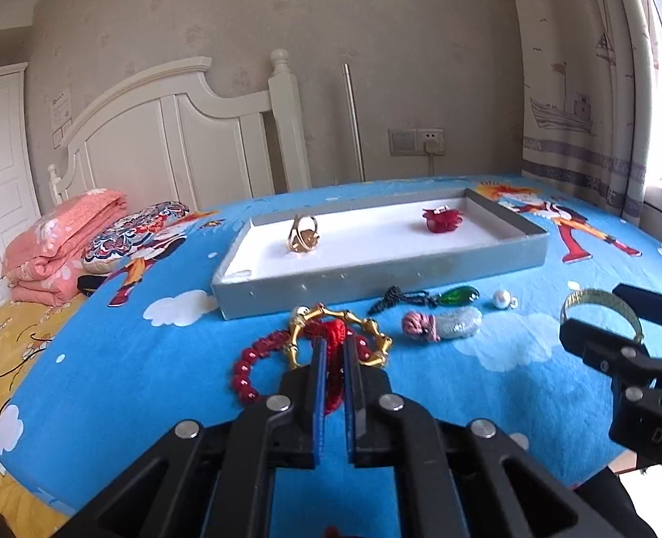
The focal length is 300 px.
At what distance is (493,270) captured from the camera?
0.22 meters

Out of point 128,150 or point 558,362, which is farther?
point 128,150

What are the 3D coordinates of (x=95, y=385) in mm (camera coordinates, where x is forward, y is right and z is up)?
(162, -182, -89)

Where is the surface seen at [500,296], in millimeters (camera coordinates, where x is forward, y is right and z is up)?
(184, 119, -19)

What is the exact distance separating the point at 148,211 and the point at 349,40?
0.81m

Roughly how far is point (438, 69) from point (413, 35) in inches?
5.33

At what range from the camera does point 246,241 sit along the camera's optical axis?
0.32 m

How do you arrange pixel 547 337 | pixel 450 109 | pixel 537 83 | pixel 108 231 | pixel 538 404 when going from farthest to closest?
1. pixel 450 109
2. pixel 108 231
3. pixel 537 83
4. pixel 547 337
5. pixel 538 404

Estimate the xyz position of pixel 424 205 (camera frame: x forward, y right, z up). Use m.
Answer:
(0.362, 0.119, 0.082)

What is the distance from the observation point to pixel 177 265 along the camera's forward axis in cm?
34.1

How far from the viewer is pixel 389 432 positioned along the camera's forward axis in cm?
6.3

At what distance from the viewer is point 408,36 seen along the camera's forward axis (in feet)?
2.20

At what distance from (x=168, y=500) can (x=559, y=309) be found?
242mm

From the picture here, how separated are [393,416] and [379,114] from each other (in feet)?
2.99

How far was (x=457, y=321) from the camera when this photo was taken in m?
0.17

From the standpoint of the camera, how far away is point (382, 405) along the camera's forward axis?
6.9cm

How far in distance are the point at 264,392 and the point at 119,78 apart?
4.698 feet

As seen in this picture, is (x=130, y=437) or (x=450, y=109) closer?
(x=130, y=437)

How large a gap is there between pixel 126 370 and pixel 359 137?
2.602 feet

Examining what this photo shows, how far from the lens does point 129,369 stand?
17.9 centimetres

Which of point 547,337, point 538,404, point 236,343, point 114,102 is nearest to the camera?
point 538,404

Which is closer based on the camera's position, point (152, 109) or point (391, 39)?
point (391, 39)

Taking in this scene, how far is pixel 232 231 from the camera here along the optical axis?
1.398ft
